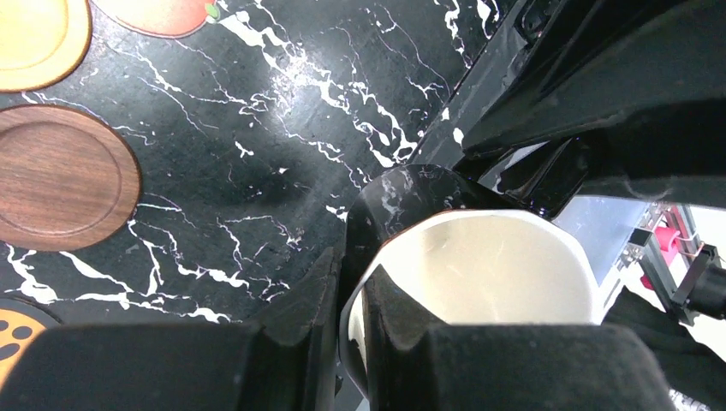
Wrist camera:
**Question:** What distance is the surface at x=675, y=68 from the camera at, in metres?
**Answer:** Roughly 0.072 meters.

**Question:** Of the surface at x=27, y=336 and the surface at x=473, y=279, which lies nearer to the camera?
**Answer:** The surface at x=473, y=279.

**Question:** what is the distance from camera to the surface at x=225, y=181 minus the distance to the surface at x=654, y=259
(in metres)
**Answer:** Roughly -0.414 meters.

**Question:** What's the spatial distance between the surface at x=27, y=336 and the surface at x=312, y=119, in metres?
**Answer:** Roughly 0.245 meters.

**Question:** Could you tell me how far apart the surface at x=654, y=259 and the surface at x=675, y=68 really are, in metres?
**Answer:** Roughly 0.808 meters.

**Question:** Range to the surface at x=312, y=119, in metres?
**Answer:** Roughly 0.300 meters.

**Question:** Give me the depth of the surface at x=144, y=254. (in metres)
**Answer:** Roughly 0.263 meters.

